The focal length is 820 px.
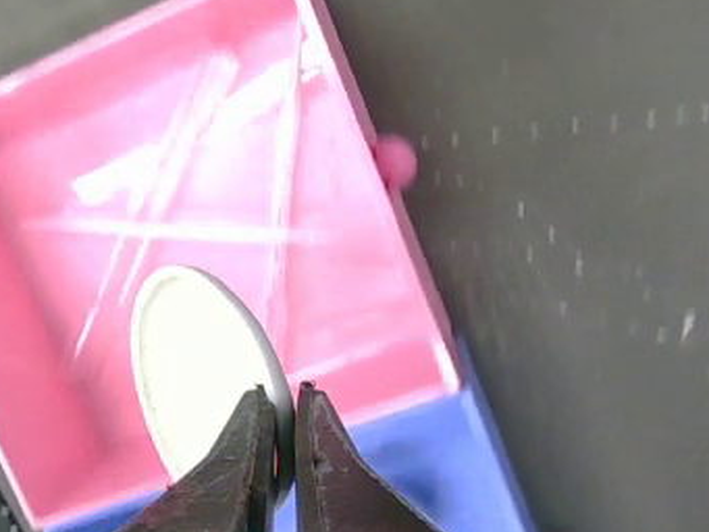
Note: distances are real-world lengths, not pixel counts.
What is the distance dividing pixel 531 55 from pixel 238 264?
0.143 metres

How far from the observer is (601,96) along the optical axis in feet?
1.050

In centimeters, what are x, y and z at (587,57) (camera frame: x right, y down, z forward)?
(8.8, -7.9, 31.8)

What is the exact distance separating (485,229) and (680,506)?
0.144m

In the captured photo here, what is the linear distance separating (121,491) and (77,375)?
0.078m

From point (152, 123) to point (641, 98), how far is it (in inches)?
7.56

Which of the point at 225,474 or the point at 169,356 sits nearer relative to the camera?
the point at 225,474

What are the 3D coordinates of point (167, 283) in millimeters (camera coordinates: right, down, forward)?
(-38, 4, 163)

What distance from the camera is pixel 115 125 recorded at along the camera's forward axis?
0.332 meters

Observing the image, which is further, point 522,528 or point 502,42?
point 502,42

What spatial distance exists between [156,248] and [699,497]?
251mm

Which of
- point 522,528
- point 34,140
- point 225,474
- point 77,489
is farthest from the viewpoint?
point 34,140

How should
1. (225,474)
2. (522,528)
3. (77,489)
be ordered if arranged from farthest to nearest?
(77,489)
(522,528)
(225,474)

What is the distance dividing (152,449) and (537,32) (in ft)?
0.738

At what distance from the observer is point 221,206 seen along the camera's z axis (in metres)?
0.335

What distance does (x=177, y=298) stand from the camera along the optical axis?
163 millimetres

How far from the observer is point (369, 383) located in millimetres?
306

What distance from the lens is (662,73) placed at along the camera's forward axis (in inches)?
12.48

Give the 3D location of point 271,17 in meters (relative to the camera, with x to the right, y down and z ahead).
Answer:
(-0.032, -0.094, 0.312)

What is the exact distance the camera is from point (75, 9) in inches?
13.00

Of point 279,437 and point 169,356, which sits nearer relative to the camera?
point 279,437

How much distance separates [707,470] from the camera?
343 millimetres

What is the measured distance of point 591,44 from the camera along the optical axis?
1.041ft
